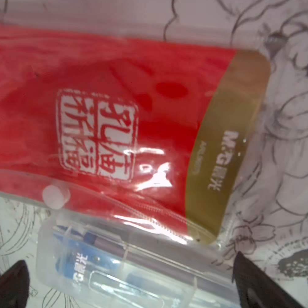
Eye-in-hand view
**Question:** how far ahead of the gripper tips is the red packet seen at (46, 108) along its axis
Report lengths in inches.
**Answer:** 1.2

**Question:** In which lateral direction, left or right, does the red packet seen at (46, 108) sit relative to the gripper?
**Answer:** left

